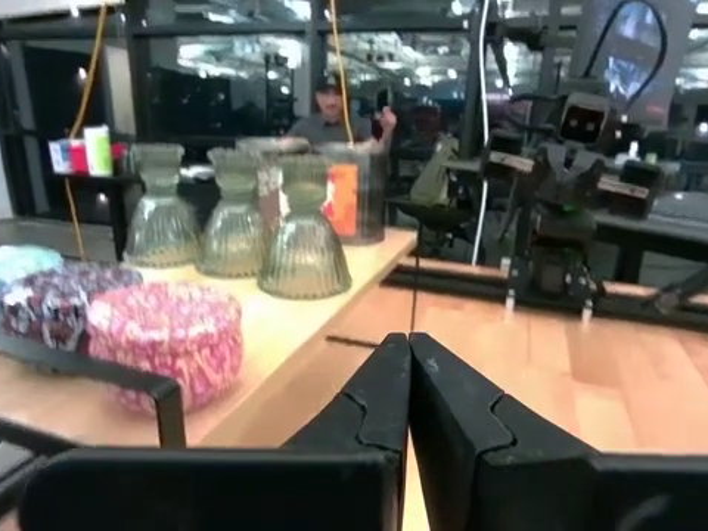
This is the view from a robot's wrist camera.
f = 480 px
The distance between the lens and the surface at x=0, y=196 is 4517 mm.
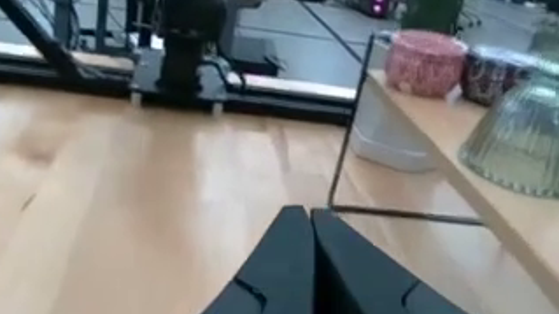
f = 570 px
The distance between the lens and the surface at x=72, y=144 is 598 mm.
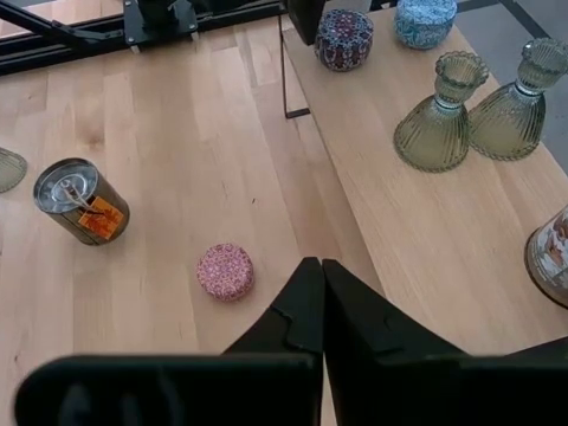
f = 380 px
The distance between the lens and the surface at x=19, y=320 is 456 mm.
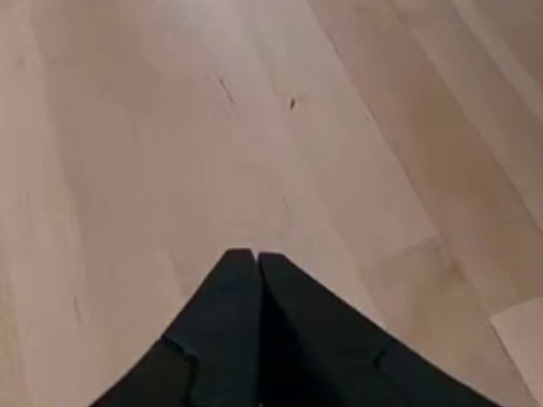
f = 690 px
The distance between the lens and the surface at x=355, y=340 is 77 mm.
